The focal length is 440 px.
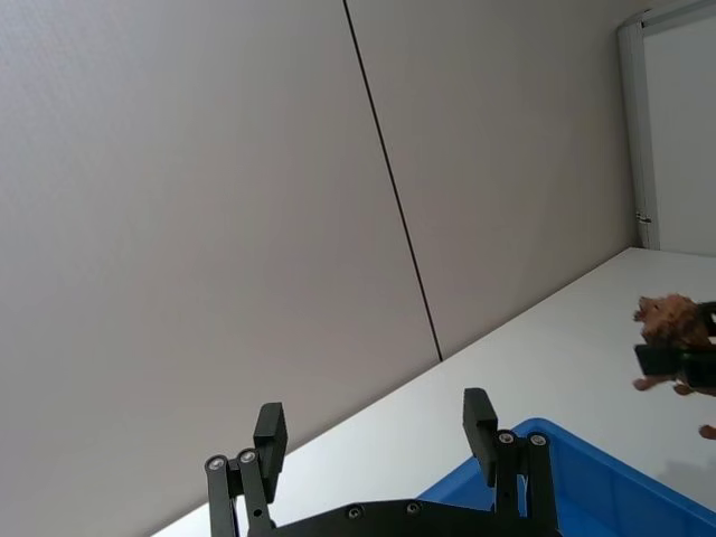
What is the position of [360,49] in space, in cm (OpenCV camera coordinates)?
(0.1, -23.8, 49.2)

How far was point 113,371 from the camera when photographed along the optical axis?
0.419 metres

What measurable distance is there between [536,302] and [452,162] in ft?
0.889

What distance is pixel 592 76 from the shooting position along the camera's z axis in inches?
25.88

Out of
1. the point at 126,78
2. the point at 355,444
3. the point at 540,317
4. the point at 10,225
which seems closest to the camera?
the point at 10,225

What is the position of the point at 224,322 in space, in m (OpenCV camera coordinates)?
(-0.143, 0.064, 0.464)

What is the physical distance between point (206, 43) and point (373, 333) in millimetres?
366

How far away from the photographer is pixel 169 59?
16.02 inches

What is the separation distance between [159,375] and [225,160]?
226 millimetres

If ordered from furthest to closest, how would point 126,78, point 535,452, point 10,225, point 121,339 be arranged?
point 121,339
point 126,78
point 10,225
point 535,452

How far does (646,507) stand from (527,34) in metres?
0.560

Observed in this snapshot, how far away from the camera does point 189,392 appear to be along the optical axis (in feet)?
1.497

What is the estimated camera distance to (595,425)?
0.425 m

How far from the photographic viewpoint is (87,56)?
1.240ft

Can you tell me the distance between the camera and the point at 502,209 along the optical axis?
62.0 cm

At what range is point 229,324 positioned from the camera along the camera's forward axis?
1.531ft

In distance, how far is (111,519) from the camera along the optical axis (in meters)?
0.435

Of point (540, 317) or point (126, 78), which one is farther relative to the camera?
point (540, 317)

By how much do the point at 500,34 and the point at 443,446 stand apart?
511 mm

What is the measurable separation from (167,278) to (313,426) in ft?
0.810

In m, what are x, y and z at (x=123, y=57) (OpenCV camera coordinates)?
(-0.211, -0.183, 0.390)

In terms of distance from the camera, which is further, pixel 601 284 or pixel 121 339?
pixel 601 284

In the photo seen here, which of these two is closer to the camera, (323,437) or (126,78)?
(126,78)
